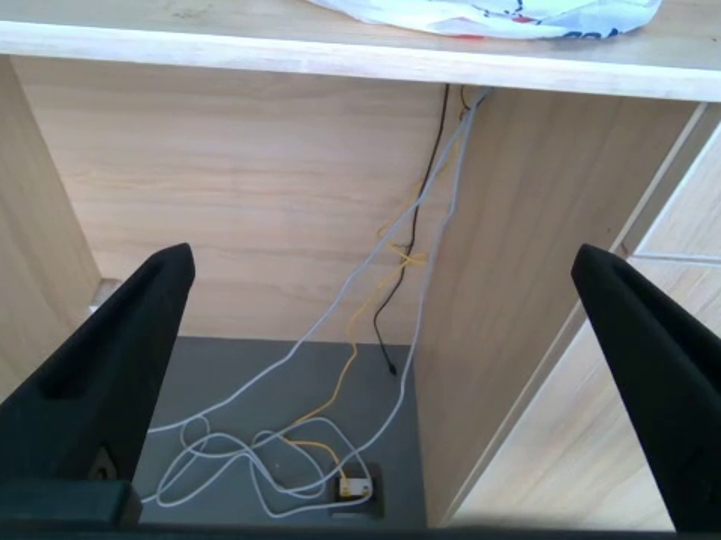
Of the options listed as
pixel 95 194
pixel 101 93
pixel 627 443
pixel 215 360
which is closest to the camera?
pixel 627 443

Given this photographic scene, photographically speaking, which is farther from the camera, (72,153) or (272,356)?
(272,356)

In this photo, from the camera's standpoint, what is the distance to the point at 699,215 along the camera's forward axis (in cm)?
36.0

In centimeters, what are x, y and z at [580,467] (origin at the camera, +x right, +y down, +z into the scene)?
(30.2, 27.2, 70.3)

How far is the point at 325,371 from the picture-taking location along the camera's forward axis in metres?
1.228

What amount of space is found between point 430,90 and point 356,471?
773mm

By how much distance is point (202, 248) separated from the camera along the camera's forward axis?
3.534ft

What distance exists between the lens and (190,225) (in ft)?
3.368

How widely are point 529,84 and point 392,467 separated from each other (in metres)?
0.970

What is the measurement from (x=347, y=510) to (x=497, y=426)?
1.667 ft

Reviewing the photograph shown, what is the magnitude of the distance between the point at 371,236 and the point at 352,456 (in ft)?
1.563

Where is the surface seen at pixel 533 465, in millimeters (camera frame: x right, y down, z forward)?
(238, 270, 702)

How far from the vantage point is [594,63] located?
0.927 ft

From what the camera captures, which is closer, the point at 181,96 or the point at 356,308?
the point at 181,96

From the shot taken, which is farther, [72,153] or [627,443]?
[72,153]

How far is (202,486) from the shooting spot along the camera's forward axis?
3.426ft

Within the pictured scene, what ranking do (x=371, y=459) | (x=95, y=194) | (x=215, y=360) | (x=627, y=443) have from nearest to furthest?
(x=627, y=443) < (x=95, y=194) < (x=371, y=459) < (x=215, y=360)

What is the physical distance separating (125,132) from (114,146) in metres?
0.037

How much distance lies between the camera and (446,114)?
33.25 inches

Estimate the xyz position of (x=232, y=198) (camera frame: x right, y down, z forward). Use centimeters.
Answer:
(-24.5, -13.5, 97.8)

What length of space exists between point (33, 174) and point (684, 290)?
952 mm

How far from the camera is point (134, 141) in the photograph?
2.938 feet

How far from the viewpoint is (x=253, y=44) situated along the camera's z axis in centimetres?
26.8
